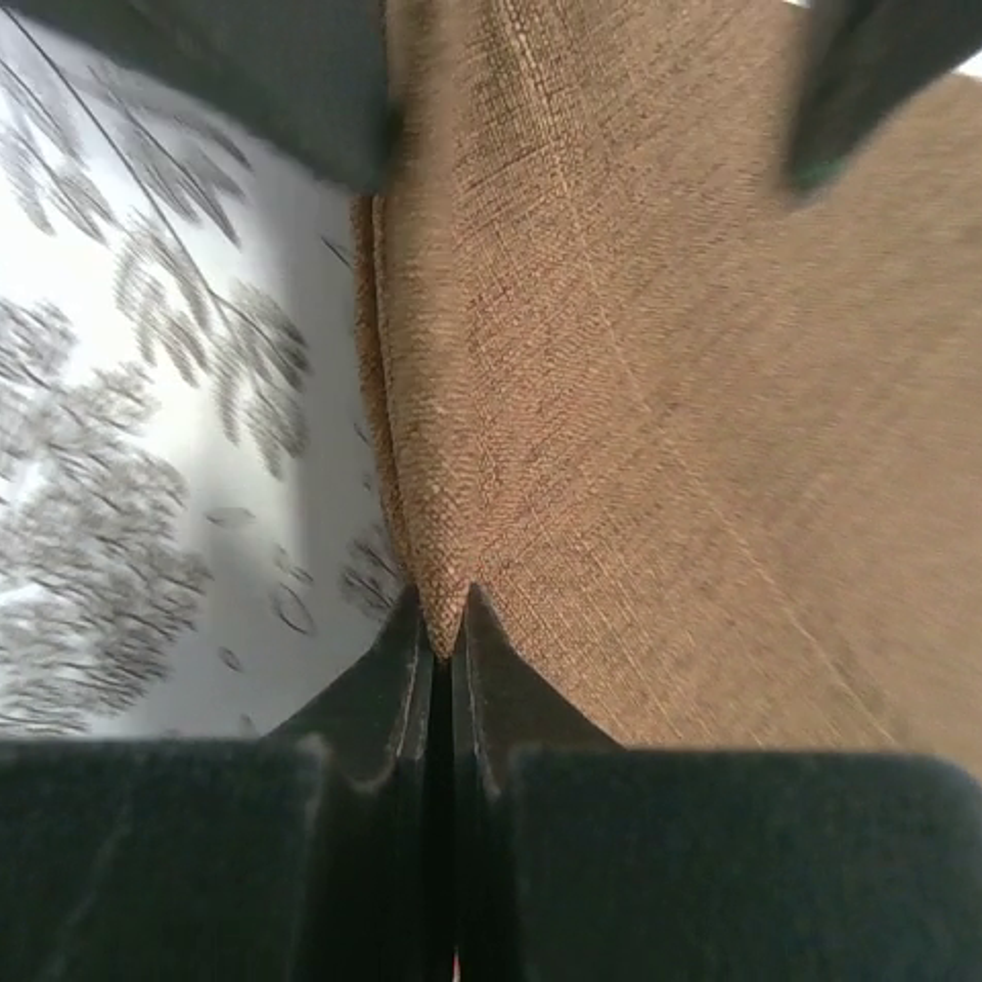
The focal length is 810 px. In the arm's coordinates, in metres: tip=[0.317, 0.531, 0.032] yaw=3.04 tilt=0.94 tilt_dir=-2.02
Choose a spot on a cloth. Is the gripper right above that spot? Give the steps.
Cloth: at (760, 459)
Spot straight below the gripper: (428, 598)
Gap right in the image ≈ 0.076 m
Gap up in the image ≈ 0.028 m
Image right, in the arm's axes = (cos(yaw), sin(yaw)) = (cos(3.04), sin(3.04)) = (-0.995, 0.101)
Image up, in the arm's axes = (-sin(yaw), cos(yaw)) = (-0.101, -0.995)
Move = gap right * image right + gap up * image up = 0.076 * (-0.995, 0.101) + 0.028 * (-0.101, -0.995) = (-0.078, -0.020) m
Target = tip + move = (0.317, 0.531) + (-0.078, -0.020) = (0.239, 0.511) m
Distance to move = sqrt((-0.078)^2 + (-0.020)^2) = 0.081 m
Lined up (within 0.02 m)? 0.081 >= 0.02, so no
